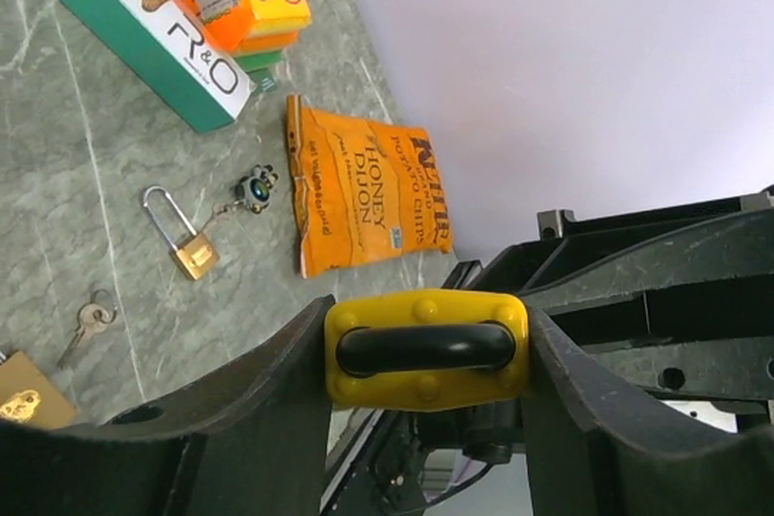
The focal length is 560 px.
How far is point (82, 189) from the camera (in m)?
0.363
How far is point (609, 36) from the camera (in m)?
0.653
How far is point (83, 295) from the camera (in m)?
0.353
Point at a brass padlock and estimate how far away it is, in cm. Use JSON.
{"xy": [195, 255], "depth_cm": 41.7}
